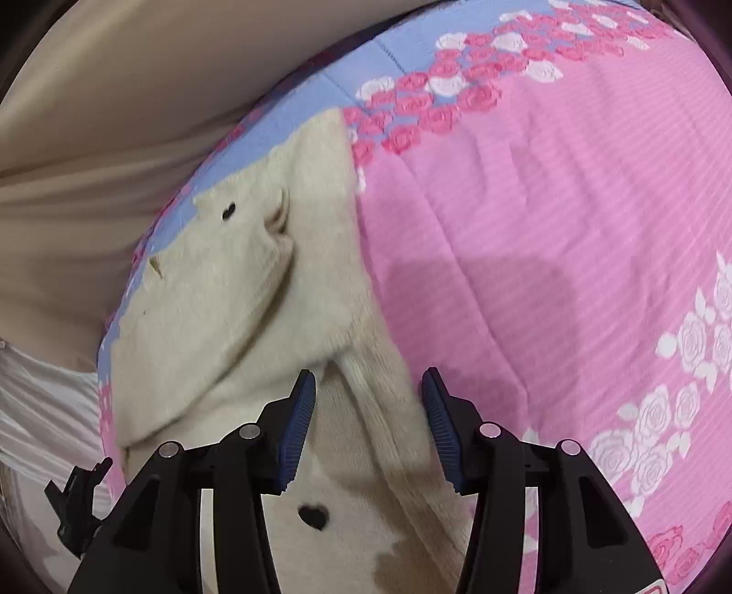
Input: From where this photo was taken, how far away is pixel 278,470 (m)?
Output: 0.065m.
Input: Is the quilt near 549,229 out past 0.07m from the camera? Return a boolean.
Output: True
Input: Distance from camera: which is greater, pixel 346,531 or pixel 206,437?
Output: Pixel 206,437.
